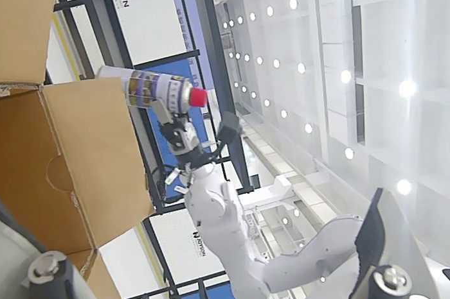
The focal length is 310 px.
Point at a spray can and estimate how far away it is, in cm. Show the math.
Position in the image: (143, 87)
Opposite edges: (148, 107), (154, 72)
Size in pixels = sqrt((154 - 148)**2 + (107 - 72)**2) = 36 px
Actual size ~ 7.2 cm
Distance from the camera = focal length * actual size / size in pixels = 310 * 7.2 / 36 = 62.0 cm
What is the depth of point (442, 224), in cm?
509.1
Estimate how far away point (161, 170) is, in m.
1.34
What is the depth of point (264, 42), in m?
8.24
